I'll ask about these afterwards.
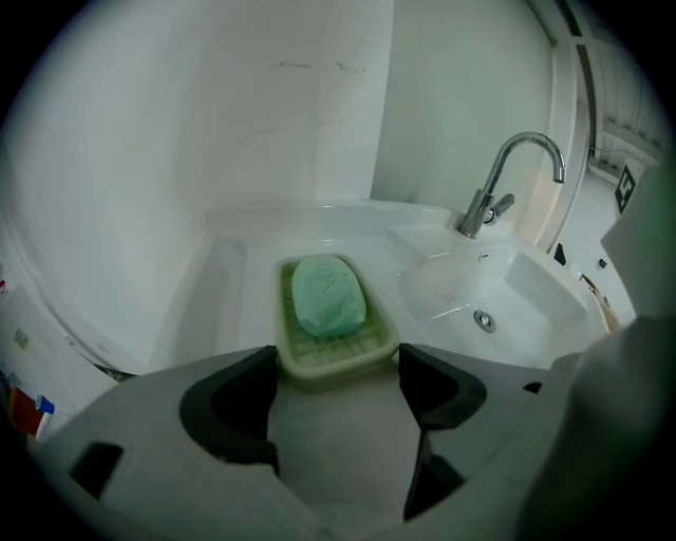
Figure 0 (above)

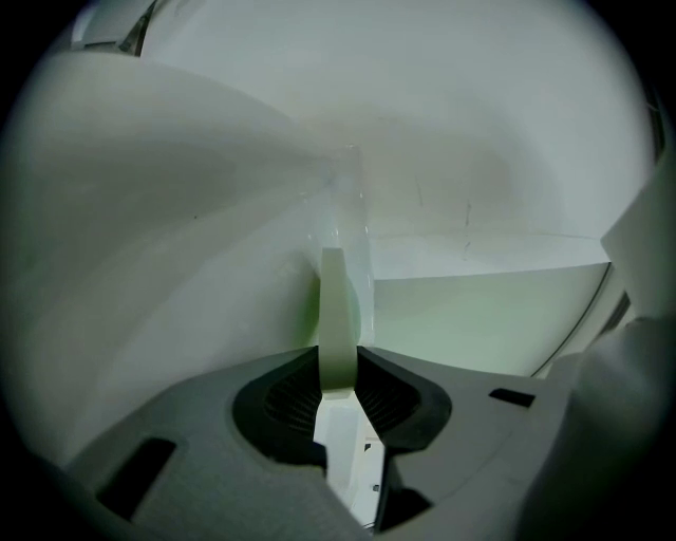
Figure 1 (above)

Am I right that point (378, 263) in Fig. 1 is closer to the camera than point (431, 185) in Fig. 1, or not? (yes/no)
no
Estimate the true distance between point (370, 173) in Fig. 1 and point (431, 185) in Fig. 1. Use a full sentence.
The real-world distance between point (370, 173) in Fig. 1 and point (431, 185) in Fig. 1 is approximately 4.1 in.
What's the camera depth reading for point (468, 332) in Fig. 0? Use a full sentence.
The estimated depth of point (468, 332) in Fig. 0 from the camera is 10.3 in.
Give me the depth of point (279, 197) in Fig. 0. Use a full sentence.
From where the picture was taken, point (279, 197) in Fig. 0 is about 8.1 in away.
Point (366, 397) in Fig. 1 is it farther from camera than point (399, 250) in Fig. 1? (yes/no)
no
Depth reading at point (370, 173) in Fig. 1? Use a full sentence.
Along the camera's viewing axis, point (370, 173) in Fig. 1 is 9.3 in out.
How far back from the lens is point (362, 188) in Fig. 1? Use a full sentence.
Seen from the camera, point (362, 188) in Fig. 1 lies at a depth of 9.6 in.
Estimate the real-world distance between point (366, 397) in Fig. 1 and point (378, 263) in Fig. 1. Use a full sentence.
Going straight from point (366, 397) in Fig. 1 to point (378, 263) in Fig. 1 covers 10.1 in.
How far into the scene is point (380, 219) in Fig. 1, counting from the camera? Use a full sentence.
Point (380, 219) in Fig. 1 sits 10.6 in from the camera.
